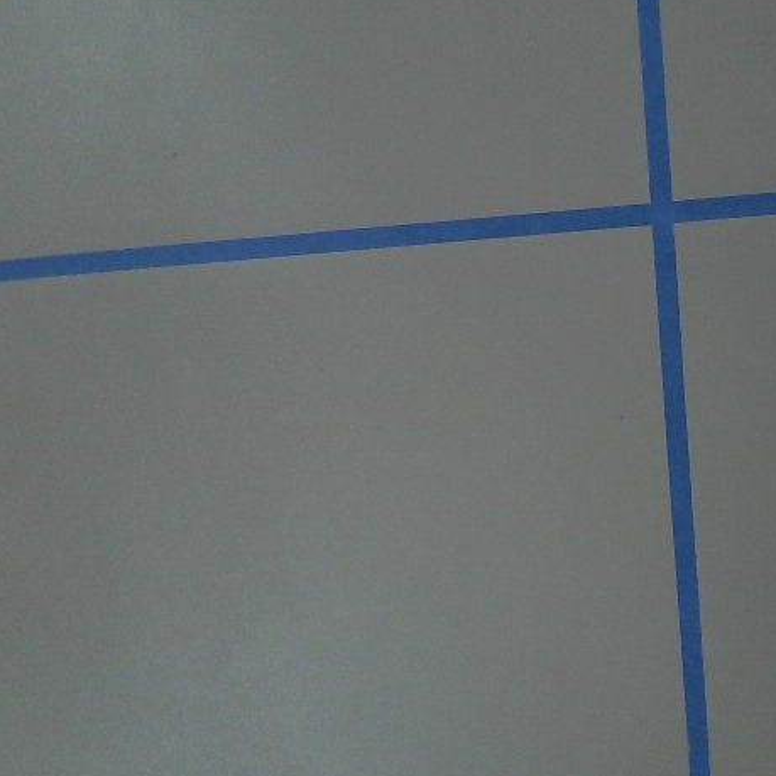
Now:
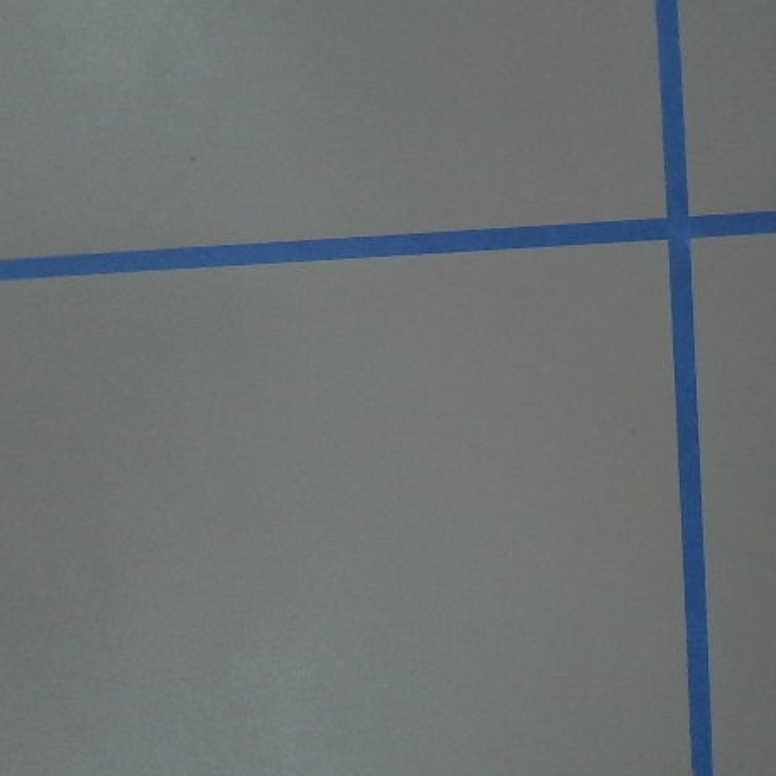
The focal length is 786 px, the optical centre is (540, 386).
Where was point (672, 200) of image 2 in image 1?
[655, 185]
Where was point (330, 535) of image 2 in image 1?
[326, 526]
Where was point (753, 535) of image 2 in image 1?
[742, 515]
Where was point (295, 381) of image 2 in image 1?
[285, 375]
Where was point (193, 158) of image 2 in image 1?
[175, 153]
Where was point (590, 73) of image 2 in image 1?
[571, 59]
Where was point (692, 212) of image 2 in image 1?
[675, 197]
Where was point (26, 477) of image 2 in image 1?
[22, 477]
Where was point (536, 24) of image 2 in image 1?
[516, 10]
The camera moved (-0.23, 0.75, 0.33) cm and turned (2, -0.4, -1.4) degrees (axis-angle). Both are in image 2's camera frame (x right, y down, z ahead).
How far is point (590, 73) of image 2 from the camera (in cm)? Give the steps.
In image 1: (571, 59)
Lens distortion: small
Without the rotation = (571, 59) rotated by (-2, 0.4, 1.4) degrees = (584, 92)
Disparity in y = 92 - 73 = 19 px
Pixels from centre = 92 - 386 = -294 px
Depth = (focal length * move down - pixels from centre * move ahead) / disparity = (786 * 0.75 - (-294) * 0.33) / 19 = (589.5 - (-97.02)) / 19 = 686.52 / 19 = 36.1 cm
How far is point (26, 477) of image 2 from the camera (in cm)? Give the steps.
In image 1: (22, 477)
Lens distortion: small
Without the rotation = (22, 477) rotated by (-2, 0.4, 1.4) degrees = (25, 492)
Disparity in y = 492 - 477 = 15 px
Pixels from centre = 492 - 386 = 106 px
Depth = (focal length * move down - pixels from centre * move ahead) / disparity = (786 * 0.75 - 106 * 0.33) / 15 = (589.5 - 34.98) / 15 = 554.52 / 15 = 37.0 cm
